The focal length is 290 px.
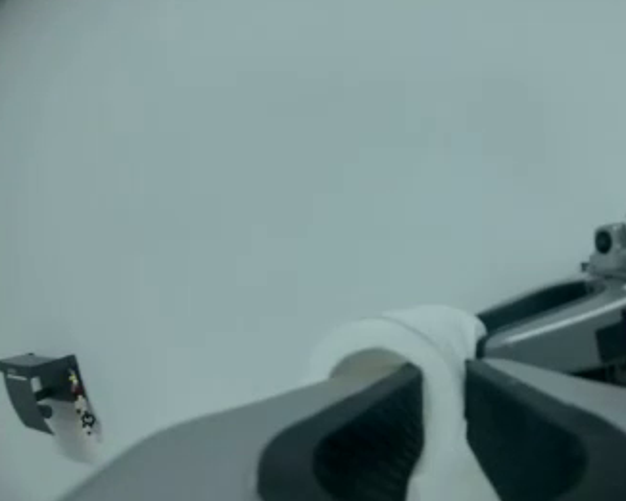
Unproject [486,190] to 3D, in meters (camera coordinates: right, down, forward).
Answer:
(0.260, -0.091, 0.379)

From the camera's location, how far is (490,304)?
1.221 feet

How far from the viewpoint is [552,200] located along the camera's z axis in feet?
1.156

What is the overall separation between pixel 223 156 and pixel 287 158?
10.7 cm

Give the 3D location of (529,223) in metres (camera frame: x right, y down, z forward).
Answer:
(0.330, -0.038, 0.361)

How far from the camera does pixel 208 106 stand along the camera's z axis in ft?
1.590

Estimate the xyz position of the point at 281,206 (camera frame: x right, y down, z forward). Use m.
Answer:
(-0.048, -0.065, 0.446)

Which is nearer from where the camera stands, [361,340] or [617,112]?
[361,340]

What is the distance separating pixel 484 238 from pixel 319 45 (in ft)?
1.434

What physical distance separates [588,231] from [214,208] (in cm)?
62.1

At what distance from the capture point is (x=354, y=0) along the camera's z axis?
444mm

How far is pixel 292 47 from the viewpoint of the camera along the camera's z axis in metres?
0.460

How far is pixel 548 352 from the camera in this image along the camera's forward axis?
11.8cm

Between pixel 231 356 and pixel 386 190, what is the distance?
13.51 inches

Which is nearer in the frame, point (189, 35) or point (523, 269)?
point (523, 269)

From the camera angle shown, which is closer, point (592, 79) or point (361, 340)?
point (361, 340)

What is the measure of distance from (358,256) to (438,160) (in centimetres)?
19.3

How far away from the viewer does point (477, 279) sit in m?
0.379

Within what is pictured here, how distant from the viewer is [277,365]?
44.0 cm

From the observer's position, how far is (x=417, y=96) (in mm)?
409

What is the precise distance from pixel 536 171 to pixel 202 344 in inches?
23.85
